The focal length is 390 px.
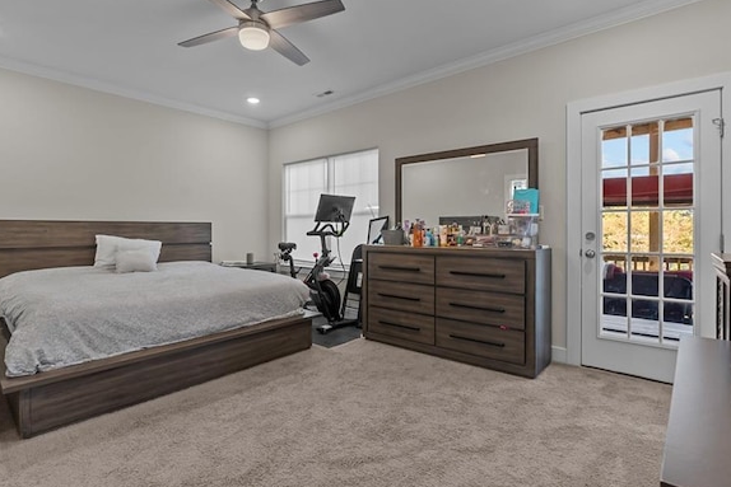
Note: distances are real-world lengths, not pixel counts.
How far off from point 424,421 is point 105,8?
3.52 meters

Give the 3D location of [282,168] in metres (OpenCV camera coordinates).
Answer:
(-1.21, -1.09, 5.58)

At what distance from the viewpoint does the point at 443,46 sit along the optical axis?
11.2 ft

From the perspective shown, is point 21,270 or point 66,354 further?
point 21,270

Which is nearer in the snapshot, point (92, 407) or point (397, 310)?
point (92, 407)

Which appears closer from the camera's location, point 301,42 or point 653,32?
point 653,32

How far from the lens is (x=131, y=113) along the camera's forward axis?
4306mm

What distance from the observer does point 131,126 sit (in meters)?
4.31

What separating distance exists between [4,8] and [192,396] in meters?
3.07

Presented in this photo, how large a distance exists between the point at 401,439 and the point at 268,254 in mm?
4227

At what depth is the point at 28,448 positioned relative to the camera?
6.17 feet

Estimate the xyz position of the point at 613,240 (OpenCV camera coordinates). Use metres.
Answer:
(1.88, -0.02, 3.01)

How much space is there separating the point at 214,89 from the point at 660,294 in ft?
15.1

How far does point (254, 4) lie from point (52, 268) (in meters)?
3.10

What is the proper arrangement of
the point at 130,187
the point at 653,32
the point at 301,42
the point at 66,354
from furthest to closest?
the point at 130,187 > the point at 301,42 > the point at 653,32 > the point at 66,354

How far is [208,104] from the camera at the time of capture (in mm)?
4863

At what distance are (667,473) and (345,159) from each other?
14.8ft

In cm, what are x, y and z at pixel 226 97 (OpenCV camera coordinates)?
(-167, -175, 460)

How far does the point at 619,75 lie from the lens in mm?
2946

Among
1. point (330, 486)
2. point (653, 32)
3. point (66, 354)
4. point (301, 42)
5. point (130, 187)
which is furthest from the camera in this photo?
point (130, 187)

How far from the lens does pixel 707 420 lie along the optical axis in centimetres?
81

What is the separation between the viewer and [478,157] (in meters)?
3.61

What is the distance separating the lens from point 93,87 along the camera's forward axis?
3999 mm
